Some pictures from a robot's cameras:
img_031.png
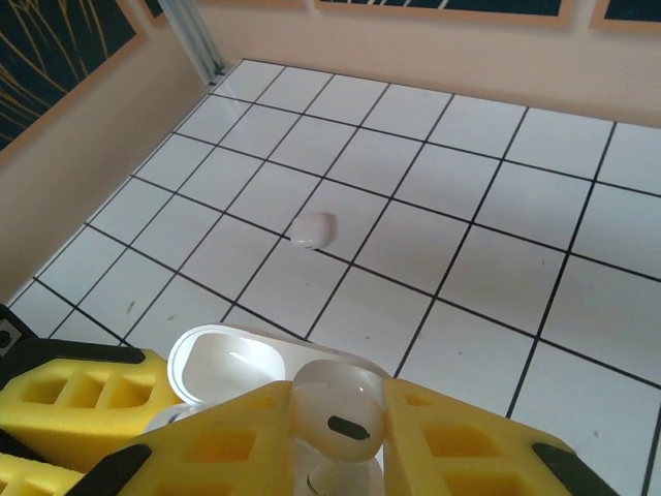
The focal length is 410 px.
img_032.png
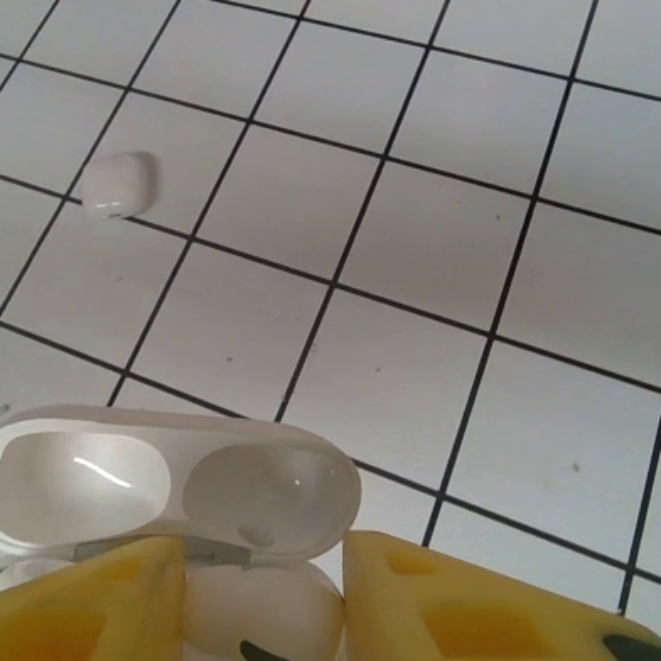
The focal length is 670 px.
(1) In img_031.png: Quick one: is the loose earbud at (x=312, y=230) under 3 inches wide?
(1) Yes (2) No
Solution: 1
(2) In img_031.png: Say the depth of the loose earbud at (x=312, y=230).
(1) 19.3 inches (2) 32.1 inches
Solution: 1
